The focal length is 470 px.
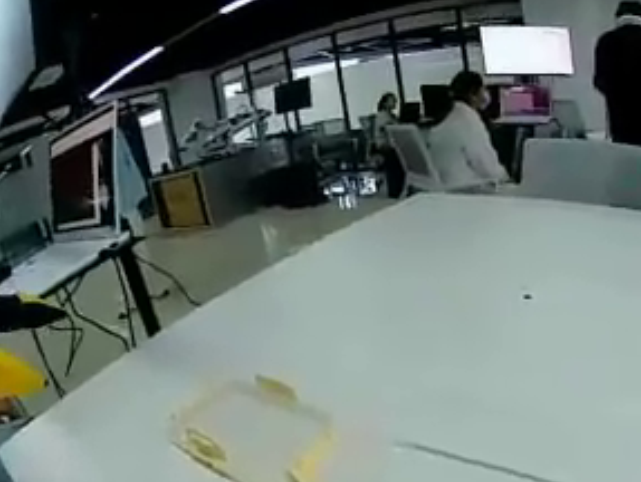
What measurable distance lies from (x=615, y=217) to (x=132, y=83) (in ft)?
20.018

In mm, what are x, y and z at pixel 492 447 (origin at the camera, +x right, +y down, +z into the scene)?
(142, 166, 341)

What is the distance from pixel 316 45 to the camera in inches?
222.09

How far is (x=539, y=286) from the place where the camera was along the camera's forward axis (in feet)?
2.039

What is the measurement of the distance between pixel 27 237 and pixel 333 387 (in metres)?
5.598

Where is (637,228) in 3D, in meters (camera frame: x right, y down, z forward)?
(0.649, -0.066, 0.829)

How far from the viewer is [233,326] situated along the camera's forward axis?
680 millimetres

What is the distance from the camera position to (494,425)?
368mm

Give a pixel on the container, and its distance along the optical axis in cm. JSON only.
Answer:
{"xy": [255, 436], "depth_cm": 41.8}

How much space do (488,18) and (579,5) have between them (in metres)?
1.122

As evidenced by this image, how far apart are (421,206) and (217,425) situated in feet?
2.846

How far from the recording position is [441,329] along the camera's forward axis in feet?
1.806

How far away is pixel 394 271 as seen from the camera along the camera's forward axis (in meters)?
0.770

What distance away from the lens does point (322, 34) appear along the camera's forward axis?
5.587m

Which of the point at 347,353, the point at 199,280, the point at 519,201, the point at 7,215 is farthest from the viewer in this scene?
the point at 7,215

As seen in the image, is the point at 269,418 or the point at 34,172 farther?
the point at 34,172

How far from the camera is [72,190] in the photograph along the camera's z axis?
2.846 ft

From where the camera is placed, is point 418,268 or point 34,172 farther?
point 34,172
